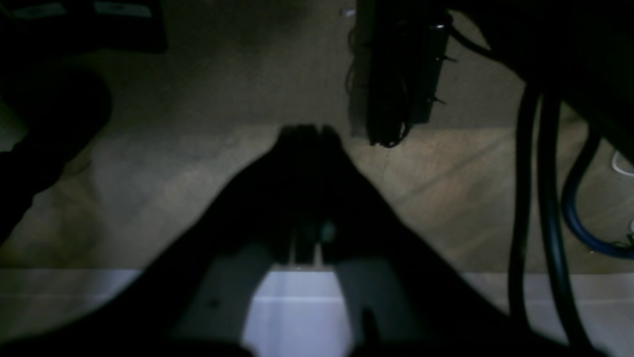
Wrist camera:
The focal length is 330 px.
From where this photo was taken, how far away is the point at (623,177) in meters? 0.83 m.
Let me know the depth of the black box at pixel (404,67). (Unit: meters) 0.55 m.
Kindly provide the distance between the black box at pixel (404,67) and the point at (32,250). (Unit: meters) 1.30 m.
